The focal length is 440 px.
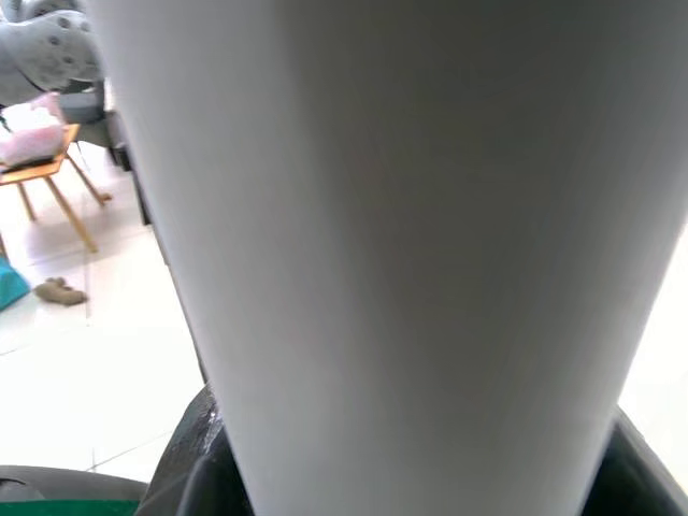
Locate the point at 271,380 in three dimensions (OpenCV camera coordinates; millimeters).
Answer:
(-11, 20, 66)

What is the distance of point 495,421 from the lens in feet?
0.208

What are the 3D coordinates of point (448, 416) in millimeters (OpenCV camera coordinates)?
(15, 24, 63)

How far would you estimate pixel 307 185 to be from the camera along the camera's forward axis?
0.173 feet

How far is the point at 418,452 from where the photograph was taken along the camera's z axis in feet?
0.217

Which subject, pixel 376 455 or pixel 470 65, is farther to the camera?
pixel 376 455

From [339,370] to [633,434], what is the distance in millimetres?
47

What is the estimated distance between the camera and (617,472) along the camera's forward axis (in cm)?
6.5

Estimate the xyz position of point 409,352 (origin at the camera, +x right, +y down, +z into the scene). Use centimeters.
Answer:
(0.9, 1.4, 6.0)

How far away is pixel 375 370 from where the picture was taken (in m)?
0.061

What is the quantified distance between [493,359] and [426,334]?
10mm

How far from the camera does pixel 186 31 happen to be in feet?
0.159

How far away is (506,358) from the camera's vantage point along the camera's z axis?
0.059 metres

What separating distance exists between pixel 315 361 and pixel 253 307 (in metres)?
0.012

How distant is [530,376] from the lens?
61mm

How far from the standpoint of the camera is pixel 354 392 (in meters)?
0.063

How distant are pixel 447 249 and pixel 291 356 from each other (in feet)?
0.091

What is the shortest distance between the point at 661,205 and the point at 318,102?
45mm
